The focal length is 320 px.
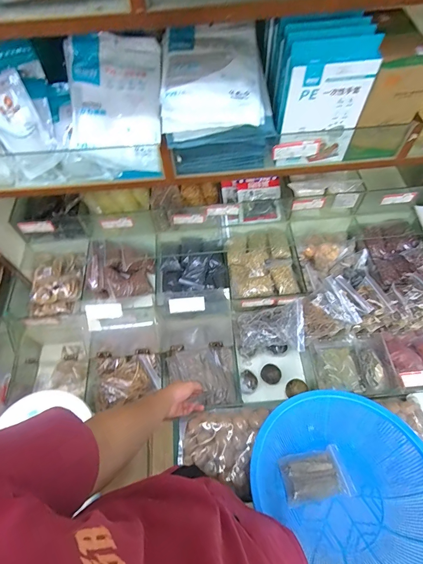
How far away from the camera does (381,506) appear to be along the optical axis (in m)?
0.632

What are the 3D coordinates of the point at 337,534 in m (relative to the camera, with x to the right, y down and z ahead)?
(0.243, 0.490, 0.611)

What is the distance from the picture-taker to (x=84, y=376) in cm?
91.2

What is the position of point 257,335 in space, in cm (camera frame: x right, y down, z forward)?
(11.9, 14.1, 82.5)

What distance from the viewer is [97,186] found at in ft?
2.178

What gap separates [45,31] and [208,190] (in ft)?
1.780

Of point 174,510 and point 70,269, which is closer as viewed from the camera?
point 174,510

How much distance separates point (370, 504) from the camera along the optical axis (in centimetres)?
63.7

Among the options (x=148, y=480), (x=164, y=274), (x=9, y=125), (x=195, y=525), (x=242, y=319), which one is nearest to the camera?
(x=195, y=525)

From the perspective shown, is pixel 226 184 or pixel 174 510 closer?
pixel 174 510

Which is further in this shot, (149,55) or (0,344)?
(0,344)

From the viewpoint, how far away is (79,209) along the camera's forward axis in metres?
0.895

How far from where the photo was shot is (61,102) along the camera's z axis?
2.004 feet

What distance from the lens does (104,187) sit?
2.190ft

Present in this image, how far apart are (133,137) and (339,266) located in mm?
617

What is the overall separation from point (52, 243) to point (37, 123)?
1.482 feet

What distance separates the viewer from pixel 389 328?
0.842 m

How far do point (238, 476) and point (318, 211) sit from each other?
70.8 cm

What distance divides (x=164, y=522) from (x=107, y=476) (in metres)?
0.135

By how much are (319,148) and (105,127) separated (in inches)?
16.43

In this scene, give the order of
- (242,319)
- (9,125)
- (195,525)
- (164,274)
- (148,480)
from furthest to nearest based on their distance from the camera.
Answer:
(164,274) > (242,319) > (9,125) > (148,480) > (195,525)

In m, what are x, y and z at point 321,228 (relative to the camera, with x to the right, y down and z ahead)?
(0.333, -0.161, 0.954)

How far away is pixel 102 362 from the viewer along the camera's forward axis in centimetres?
87.5
